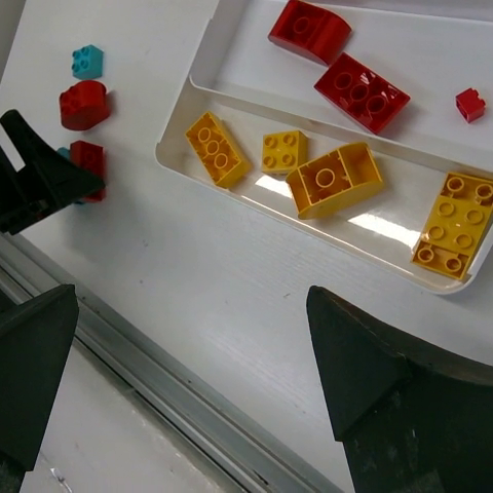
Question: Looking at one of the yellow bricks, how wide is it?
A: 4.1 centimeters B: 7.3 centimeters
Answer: A

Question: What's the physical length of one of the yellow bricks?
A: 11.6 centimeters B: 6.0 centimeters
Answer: B

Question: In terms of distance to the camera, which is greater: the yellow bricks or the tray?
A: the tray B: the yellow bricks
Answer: A

